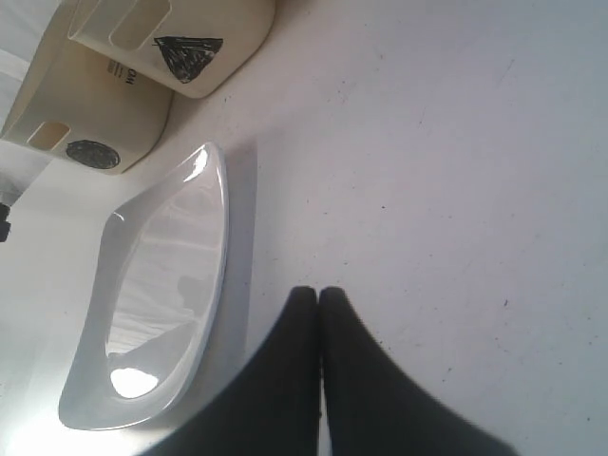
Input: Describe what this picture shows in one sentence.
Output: A shiny, pale, shallow dish sits on a light-colored surface near two cream-colored containers with cut-out openings and dark labels, while a dark pointed shape juts in from the bottom edge.
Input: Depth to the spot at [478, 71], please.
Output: 10.7 inches
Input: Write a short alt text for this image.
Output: Pale dish and cream containers on a light surface
